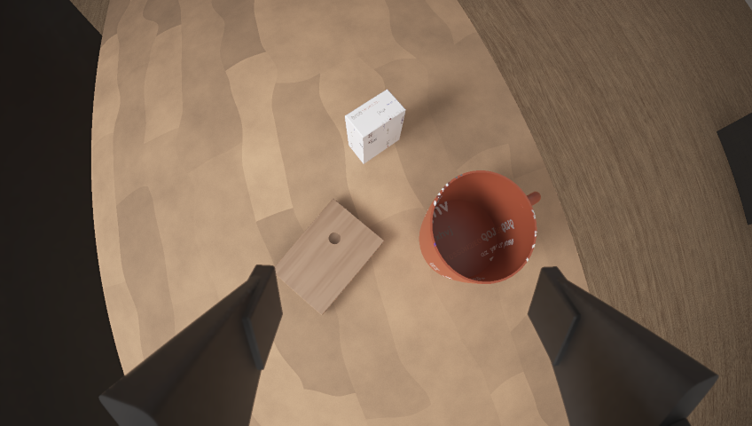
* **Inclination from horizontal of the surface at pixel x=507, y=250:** 87°
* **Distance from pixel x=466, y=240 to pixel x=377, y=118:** 14.3 centimeters
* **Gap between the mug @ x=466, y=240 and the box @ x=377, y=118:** 7.3 centimeters
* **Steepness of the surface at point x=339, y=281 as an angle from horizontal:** 0°
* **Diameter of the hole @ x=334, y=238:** 1.1 centimeters
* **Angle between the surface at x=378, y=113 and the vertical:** 90°
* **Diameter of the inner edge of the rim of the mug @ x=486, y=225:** 8.4 centimeters
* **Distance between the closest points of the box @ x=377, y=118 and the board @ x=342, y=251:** 4.7 centimeters
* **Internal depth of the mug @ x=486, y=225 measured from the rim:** 7.6 centimeters
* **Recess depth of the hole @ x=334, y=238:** 0.5 centimeters
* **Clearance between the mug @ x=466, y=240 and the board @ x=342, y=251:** 3.3 centimeters
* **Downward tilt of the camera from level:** 79°
